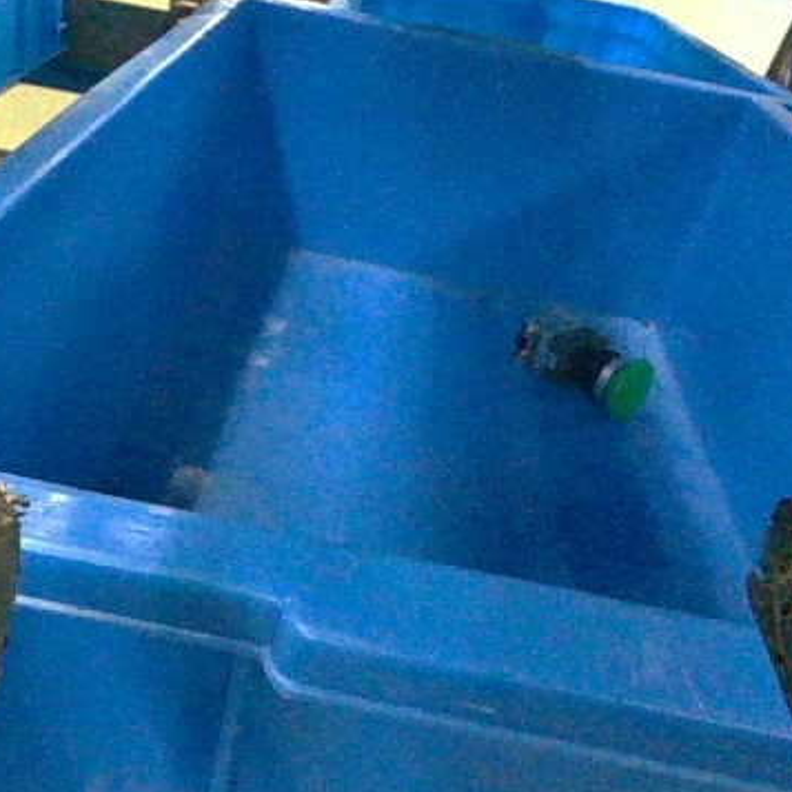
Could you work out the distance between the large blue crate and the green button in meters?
0.399
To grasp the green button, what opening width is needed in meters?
0.039
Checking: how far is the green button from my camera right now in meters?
0.512
